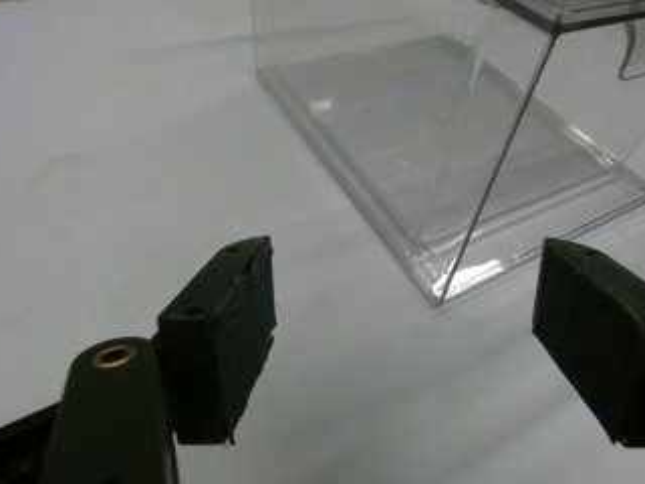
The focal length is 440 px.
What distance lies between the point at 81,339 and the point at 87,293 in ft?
0.064

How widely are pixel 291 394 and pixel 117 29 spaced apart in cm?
27.7

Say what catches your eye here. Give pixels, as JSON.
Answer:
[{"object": "box", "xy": [460, 130]}]

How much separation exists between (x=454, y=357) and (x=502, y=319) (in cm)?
2.8

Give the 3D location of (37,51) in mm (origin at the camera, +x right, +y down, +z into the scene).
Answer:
(-171, -115, 280)

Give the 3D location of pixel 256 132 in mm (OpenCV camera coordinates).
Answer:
(-35, -59, 240)

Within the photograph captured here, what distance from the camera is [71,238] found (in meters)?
0.189

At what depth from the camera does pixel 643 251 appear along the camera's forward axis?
197mm

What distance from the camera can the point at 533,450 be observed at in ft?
0.455

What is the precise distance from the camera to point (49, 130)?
23.2cm

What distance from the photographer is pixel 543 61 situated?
0.093 metres

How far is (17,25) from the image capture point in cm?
29.9

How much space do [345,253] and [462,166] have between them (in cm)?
7.2

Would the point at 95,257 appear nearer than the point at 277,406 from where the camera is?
No

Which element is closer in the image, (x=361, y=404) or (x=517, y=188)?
(x=361, y=404)

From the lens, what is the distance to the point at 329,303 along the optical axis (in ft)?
0.568

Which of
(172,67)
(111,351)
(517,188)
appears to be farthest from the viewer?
(172,67)

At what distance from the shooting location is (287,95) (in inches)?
9.93
